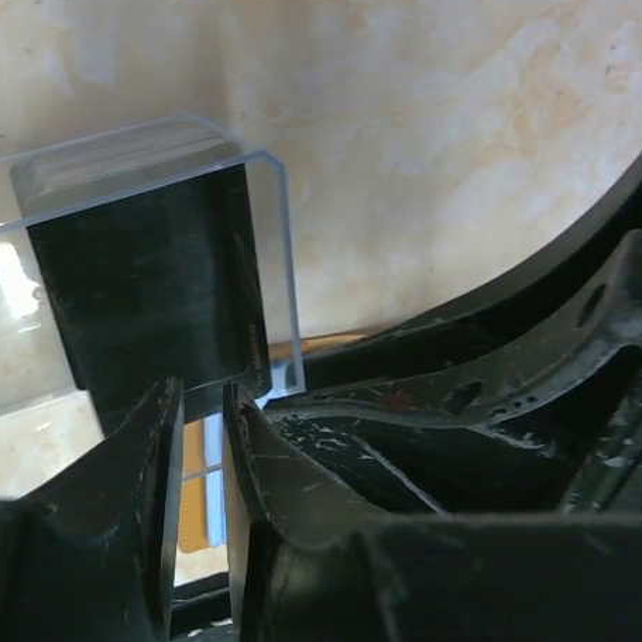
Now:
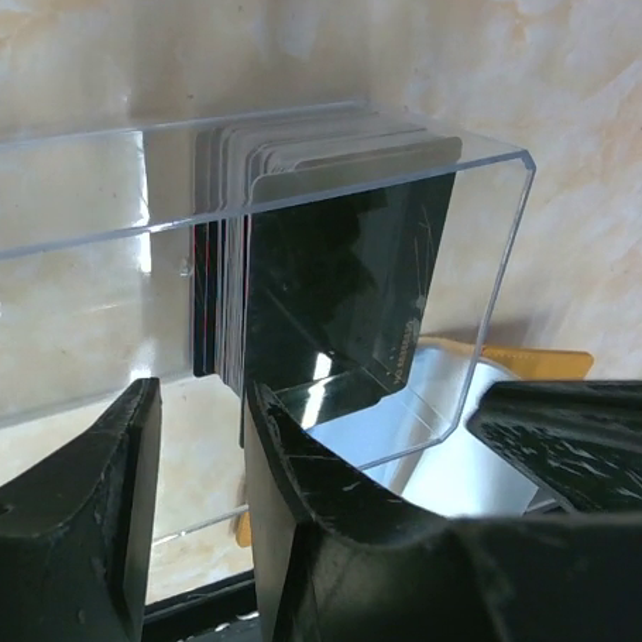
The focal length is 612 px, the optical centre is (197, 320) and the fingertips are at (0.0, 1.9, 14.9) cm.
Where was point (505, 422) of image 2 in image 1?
[276, 417]
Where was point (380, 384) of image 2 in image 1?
[246, 382]
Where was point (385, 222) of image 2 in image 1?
[191, 229]
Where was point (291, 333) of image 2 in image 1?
[123, 337]
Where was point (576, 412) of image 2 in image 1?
[311, 395]
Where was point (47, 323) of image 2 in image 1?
out of view
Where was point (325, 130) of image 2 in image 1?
[124, 149]
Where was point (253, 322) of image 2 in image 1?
[74, 330]
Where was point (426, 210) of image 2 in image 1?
[229, 215]
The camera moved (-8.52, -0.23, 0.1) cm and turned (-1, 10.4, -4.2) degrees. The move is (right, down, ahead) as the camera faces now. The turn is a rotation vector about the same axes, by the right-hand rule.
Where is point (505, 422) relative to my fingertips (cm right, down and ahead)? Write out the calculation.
In image 1: (276, 417)
Lens distortion: small
Corrected for the turn = (276, 417) rotated by (1, -10.4, 4.2) degrees = (158, 407)
Shift in x = 158 - 505 = -347 px
Pixels from centre = 158 - 197 = -39 px
Depth = (focal length * move right - pixels from centre * move ahead) / shift = (612 * (-8.52) - (-39) * 0.1) / (-347) = (-5214.24 - (-3.9)) / (-347) = -5210.34 / (-347) = 15.0 cm
Right of the camera = (x - centre x) * depth / focal length = (505 - 197) * 15.0 / 612 = 7.5 cm
Down from the camera = (y - centre y) * depth / focal length = (422 - 320) * 15.0 / 612 = 2.5 cm
From the fingertips = (right, down, depth) - fingertips = (7.5, 2.5, 15.0) - (0.0, 1.9, 14.9) = (7.5, 0.6, 0.1) cm
Would the fingertips close on that exact spot? no
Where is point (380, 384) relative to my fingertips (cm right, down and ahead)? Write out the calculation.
In image 1: (246, 382)
Lens distortion: small
Corrected for the turn = (246, 382) rotated by (1, -10.4, 4.2) degrees = (130, 371)
Shift in x = 130 - 380 = -250 px
Pixels from centre = 130 - 197 = -67 px
Depth = (focal length * move right - pixels from centre * move ahead) / shift = (612 * (-8.52) - (-67) * 0.1) / (-250) = (-5214.24 - (-6.7)) / (-250) = -5207.54 / (-250) = 20.8 cm
Right of the camera = (x - centre x) * depth / focal length = (380 - 197) * 20.8 / 612 = 6.2 cm
Down from the camera = (y - centre y) * depth / focal length = (384 - 320) * 20.8 / 612 = 2.2 cm
From the fingertips = (right, down, depth) - fingertips = (6.2, 2.2, 20.8) - (0.0, 1.9, 14.9) = (6.2, 0.3, 5.9) cm
Would the fingertips close on that exact spot? no
